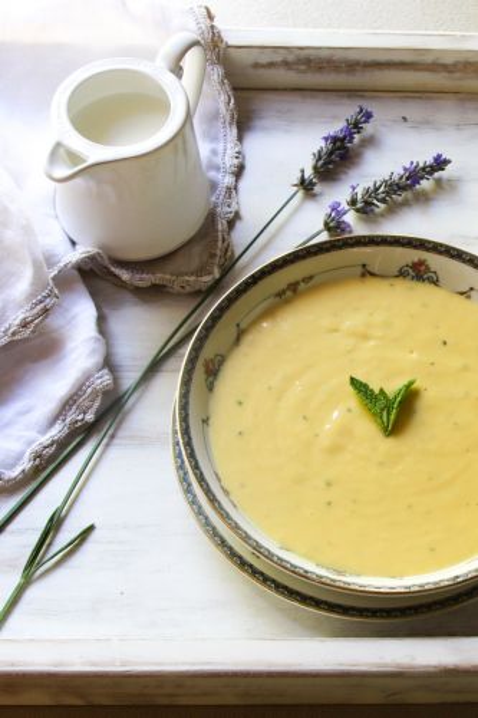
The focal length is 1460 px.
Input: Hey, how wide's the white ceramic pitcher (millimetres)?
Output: approx. 71mm
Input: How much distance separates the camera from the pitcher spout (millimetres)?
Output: approx. 694mm
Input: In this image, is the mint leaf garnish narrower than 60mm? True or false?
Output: true
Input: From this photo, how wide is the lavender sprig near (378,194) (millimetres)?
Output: approx. 12mm
